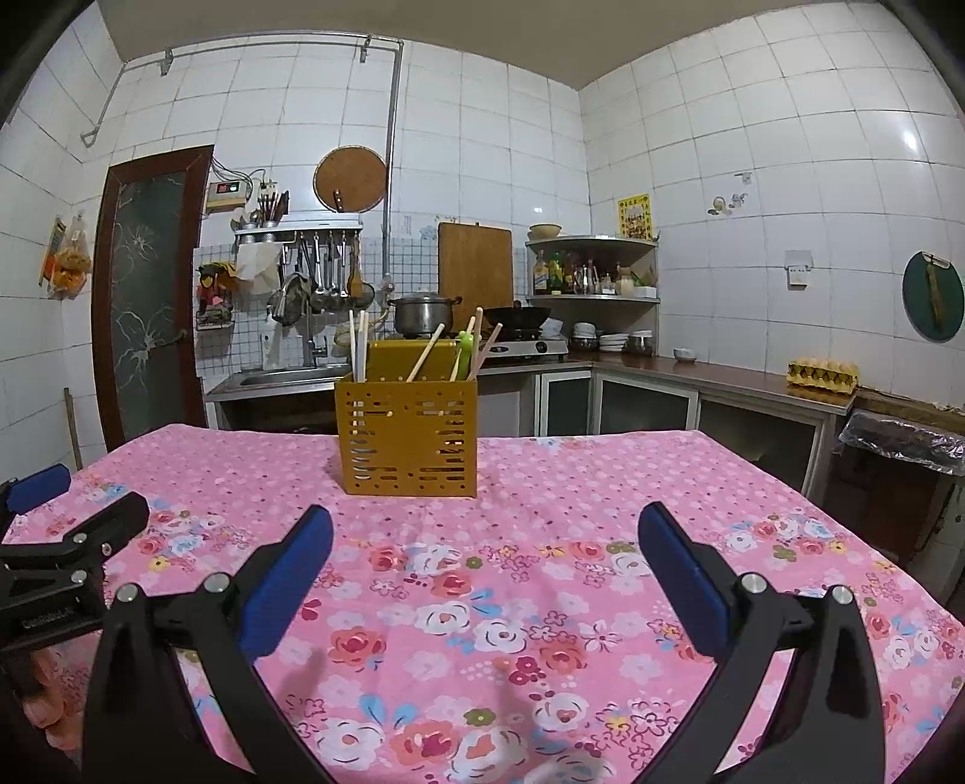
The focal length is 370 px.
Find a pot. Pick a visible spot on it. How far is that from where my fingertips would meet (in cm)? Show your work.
Where the fingertips would meet: pixel (486, 498), depth ≈ 12.9 cm
Pot: pixel (423, 311), depth ≈ 142.6 cm
Ahead = object depth - fingertip depth = 142.6 - 12.9 = 129.7 cm
Right of the fingertips ≈ -23.5 cm
Down from the fingertips ≈ -37.0 cm
Total distance = √(ahead² + right² + down²) = √(129.7² + (-23.5)² + (-37.0)²) = 136.9 cm
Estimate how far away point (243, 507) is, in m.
0.336
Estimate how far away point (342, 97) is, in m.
1.358
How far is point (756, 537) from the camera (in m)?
0.275
